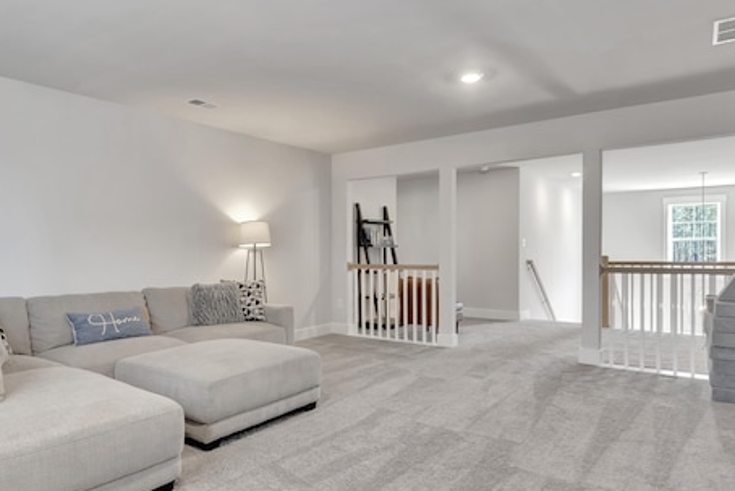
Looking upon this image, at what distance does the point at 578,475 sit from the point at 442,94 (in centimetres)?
298

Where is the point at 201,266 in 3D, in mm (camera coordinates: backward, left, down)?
(-4974, 1706, 219)

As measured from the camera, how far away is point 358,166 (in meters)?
6.53

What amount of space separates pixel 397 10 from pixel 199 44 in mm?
1256

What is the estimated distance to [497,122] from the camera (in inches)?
204

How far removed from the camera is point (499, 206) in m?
8.22

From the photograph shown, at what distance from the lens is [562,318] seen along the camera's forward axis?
9.77 m

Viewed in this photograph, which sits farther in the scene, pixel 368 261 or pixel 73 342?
pixel 368 261

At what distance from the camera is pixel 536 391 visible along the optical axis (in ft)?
12.9

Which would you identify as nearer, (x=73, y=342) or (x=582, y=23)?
(x=582, y=23)

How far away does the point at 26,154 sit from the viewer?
12.1ft

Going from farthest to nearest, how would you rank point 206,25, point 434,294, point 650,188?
point 650,188 → point 434,294 → point 206,25

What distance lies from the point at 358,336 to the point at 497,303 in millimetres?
2873

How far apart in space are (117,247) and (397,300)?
3.36 metres

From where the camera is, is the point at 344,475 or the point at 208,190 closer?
the point at 344,475

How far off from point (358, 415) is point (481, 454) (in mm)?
889

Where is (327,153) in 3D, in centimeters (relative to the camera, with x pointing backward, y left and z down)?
(-664, 54, -121)

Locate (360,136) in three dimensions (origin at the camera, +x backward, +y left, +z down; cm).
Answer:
(-568, 10, -121)

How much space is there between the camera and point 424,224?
8636 mm

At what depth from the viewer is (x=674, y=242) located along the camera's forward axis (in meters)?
10.7

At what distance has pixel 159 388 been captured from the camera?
9.24 ft

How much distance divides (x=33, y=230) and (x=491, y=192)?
6.54m

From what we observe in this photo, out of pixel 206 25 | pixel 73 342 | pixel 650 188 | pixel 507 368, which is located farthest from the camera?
pixel 650 188
